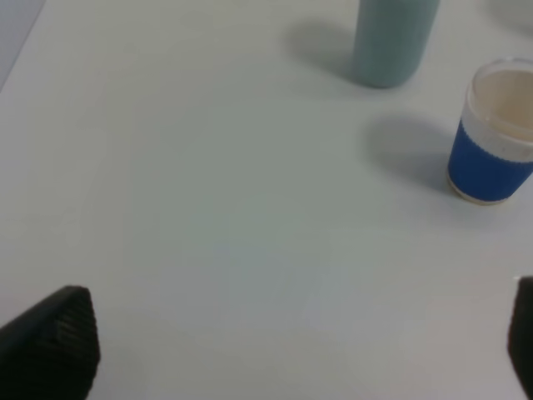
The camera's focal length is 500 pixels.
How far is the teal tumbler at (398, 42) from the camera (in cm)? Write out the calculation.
Actual size ≈ 5.8 cm
Opposite edges: (354, 36), (424, 46)
Apparent size = √((424 − 354)² + (46 − 36)²) = 71 px
Distance = focal length × actual size ÷ apparent size = 500 × 5.8 ÷ 71 = 40.8 cm
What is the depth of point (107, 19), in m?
0.523
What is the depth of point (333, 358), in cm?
30.6
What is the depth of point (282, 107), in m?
0.444
